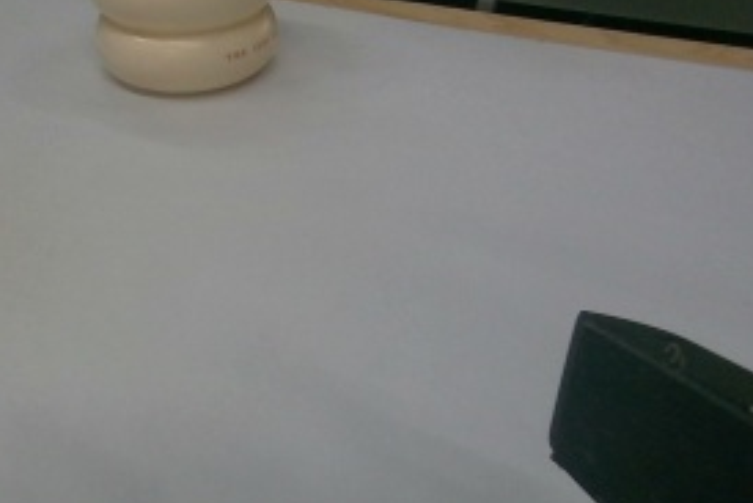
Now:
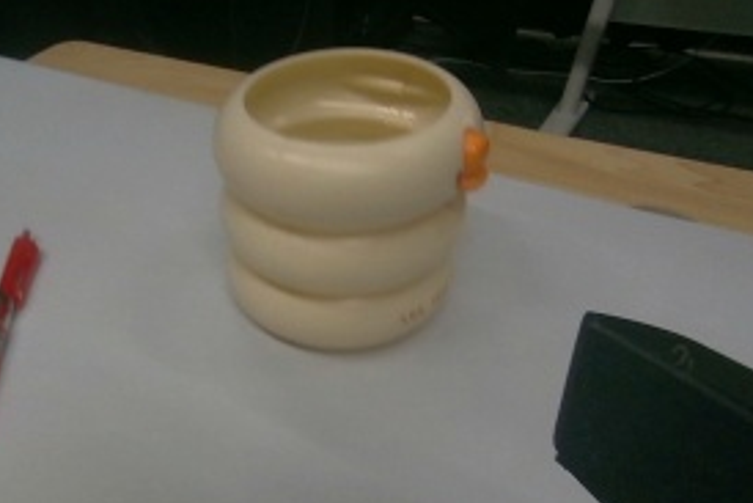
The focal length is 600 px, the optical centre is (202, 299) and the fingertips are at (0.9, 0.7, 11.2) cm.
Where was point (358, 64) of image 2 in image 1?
out of view
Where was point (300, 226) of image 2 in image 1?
out of view
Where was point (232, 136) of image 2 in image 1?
out of view
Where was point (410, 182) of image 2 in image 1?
out of view
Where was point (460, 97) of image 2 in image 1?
out of view
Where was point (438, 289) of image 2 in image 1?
[261, 36]
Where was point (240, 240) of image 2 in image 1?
out of view
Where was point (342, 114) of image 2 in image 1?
out of view
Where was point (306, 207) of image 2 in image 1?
out of view
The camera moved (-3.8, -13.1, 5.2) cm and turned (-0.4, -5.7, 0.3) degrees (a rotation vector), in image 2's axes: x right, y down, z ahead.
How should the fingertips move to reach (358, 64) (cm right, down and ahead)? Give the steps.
Match in image 1: out of view, so can't triangulate
Estimated depth ≈ 25.6 cm
Right of the camera = (x - centre x) · depth / focal length = (358 - 202) · 25.6 / 600 = 6.7 cm
Down from the camera = (y - centre y) · depth / focal length = (64 - 299) · 25.6 / 600 = -10.0 cm
Offset = (right, down, depth) - fingertips = (6.7, -10.0, 25.6) - (0.9, 0.7, 11.2) = (5.8, -10.7, 14.4) cm
Is that point where the fingertips would close? no
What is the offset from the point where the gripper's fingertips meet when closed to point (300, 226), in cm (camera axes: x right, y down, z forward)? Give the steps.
Match in image 1: out of view, so can't triangulate
Estimated depth ≈ 22.0 cm
Right of the camera = (x - centre x) · depth / focal length = (300 - 202) · 22.0 / 600 = 3.6 cm
Down from the camera = (y - centre y) · depth / focal length = (226 - 299) · 22.0 / 600 = -2.7 cm
Offset = (right, down, depth) - fingertips = (3.6, -2.7, 22.0) - (0.9, 0.7, 11.2) = (2.7, -3.4, 10.8) cm
Is that point where the fingertips would close? no
